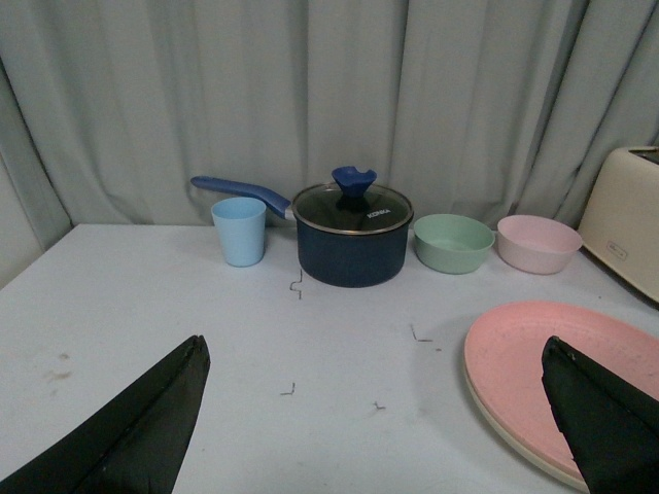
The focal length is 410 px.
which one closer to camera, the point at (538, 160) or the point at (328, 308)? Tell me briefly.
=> Pretty sure it's the point at (328, 308).
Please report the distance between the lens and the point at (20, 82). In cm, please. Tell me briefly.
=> Estimated at 56 centimetres.
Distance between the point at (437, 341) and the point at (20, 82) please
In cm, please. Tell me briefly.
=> That's roughly 65 centimetres.
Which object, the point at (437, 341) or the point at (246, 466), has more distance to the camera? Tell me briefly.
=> The point at (437, 341).
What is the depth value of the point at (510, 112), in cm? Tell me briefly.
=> 59 centimetres from the camera.
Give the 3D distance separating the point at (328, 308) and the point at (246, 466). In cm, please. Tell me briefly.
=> About 23 centimetres, straight-line.
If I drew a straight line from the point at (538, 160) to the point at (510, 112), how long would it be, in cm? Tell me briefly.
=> Estimated: 10 centimetres.
